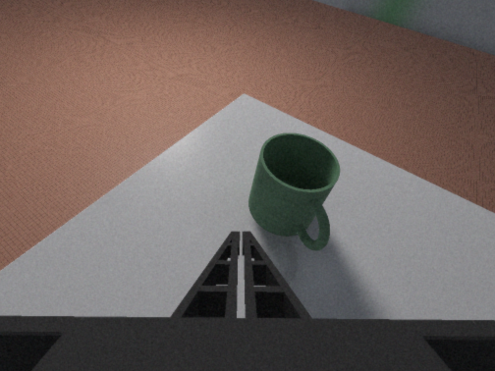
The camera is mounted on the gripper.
Q1. The distance from the gripper fingertips to the mug is what? [mm]
A1. 125 millimeters away.

Q2. Is pixel (x=40, y=248) higher or lower than the gripper's aim point in the wrist camera, and by what distance? [mm]
A2. Nudge it 65 millimeters down.

Q3. Please estimate how far pixel (x=310, y=218) lies ahead of the gripper tips along its pointing axis. [mm]
A3. I'd say 142 millimeters.

